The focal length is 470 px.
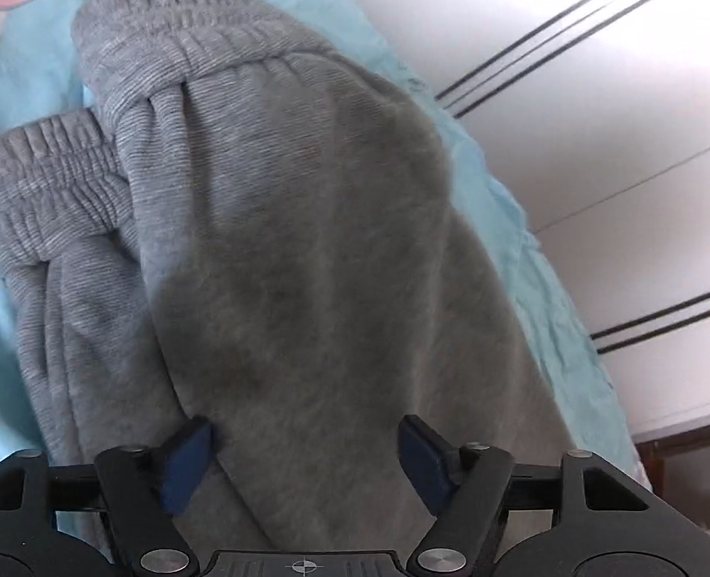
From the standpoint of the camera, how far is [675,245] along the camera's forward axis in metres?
1.144

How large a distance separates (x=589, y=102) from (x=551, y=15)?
0.812 ft

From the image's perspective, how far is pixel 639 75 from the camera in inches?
37.80

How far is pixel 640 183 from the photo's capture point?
111.6cm

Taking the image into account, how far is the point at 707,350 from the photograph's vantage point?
120.8 cm

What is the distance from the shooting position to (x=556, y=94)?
1102 millimetres

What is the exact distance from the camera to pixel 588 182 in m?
1.196

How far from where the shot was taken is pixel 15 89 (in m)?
0.189

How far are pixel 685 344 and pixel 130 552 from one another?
64.09 inches

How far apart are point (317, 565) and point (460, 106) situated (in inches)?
53.00

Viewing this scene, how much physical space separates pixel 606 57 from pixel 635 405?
1.171 meters

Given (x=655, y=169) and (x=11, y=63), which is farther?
(x=655, y=169)

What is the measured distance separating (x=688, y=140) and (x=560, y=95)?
0.379m

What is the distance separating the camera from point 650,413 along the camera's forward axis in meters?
1.448

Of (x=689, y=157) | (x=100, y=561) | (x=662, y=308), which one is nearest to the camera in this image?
(x=100, y=561)

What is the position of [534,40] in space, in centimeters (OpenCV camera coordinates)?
(47.8, -64.6, 104.5)

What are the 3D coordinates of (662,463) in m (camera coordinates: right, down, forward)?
(1.922, 1.022, 2.295)

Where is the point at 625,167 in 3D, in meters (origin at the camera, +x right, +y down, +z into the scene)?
(0.750, -0.337, 1.115)

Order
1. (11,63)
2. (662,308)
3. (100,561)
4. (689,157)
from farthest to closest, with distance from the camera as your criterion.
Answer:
(662,308), (689,157), (11,63), (100,561)

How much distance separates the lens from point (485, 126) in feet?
4.090

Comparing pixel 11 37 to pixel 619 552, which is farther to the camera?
pixel 11 37

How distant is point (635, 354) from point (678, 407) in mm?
319

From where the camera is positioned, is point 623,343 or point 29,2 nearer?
point 29,2
